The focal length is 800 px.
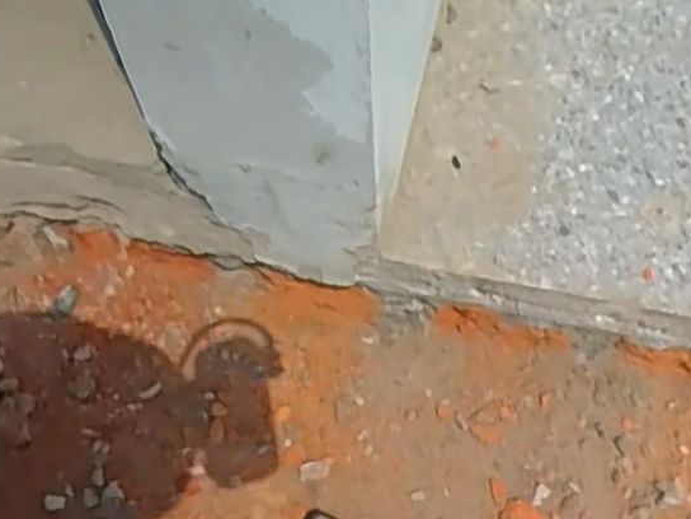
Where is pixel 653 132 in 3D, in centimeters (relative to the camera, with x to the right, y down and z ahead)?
(21.8, -8.9, 55.3)

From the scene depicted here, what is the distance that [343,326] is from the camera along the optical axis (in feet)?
1.966

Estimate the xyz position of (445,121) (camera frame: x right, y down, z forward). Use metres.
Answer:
(0.072, -0.098, 0.568)

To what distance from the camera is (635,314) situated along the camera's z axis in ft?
1.649

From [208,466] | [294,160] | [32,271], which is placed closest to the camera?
[294,160]

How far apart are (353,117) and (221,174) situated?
11.0cm

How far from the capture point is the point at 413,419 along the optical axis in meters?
0.563

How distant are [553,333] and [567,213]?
0.314 feet

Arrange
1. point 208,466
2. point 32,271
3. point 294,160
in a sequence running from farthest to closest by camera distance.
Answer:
1. point 32,271
2. point 208,466
3. point 294,160

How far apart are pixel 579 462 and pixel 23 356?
16.10 inches

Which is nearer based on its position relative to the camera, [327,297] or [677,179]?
[677,179]

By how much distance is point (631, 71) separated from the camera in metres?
0.580

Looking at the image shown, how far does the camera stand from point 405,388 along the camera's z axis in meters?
0.577

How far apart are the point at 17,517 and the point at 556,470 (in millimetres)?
367

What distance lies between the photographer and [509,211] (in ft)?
1.735

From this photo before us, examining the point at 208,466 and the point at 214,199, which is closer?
the point at 214,199

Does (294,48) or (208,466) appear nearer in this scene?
(294,48)

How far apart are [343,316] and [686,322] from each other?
0.242 metres

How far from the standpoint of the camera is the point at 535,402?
1.844 ft

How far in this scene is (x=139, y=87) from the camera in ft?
1.380

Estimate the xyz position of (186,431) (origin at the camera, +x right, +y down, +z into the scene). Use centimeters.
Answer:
(-11.2, 12.2, 56.9)

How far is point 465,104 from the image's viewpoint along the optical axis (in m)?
0.574

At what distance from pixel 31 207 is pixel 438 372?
31.7 cm
